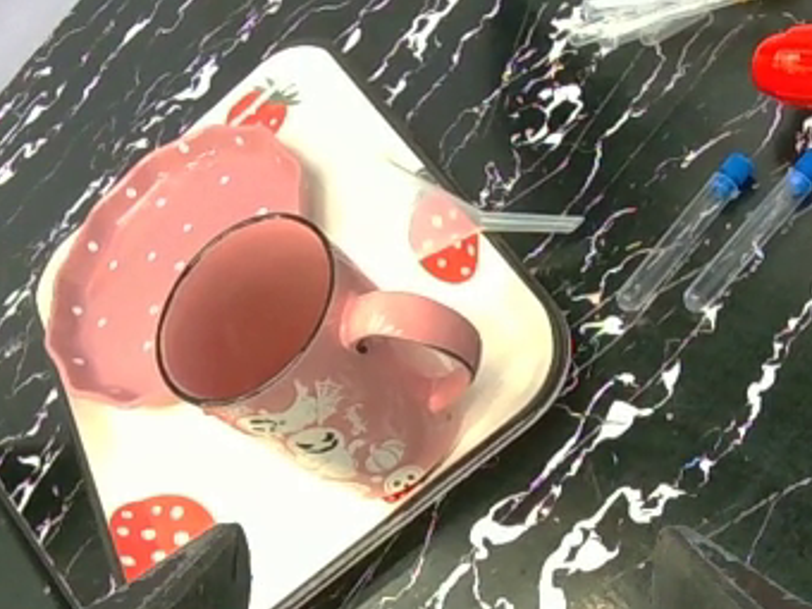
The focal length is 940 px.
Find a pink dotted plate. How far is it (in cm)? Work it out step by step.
Location: (225, 175)
Opposite edges: (76, 393), (251, 128)
Size in pixels = √((251 - 76)² + (393 - 128)²) = 318 px
True size ≈ 19.5 cm
Depth = focal length · true size / size in pixels = 940 · 19.5 / 318 = 57.6 cm
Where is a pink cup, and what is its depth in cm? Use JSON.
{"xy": [347, 373], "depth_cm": 36.4}
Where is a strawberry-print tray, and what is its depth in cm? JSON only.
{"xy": [173, 474], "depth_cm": 51.7}
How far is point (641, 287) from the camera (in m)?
0.425
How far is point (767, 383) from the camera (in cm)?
38.9
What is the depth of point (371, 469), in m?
0.414
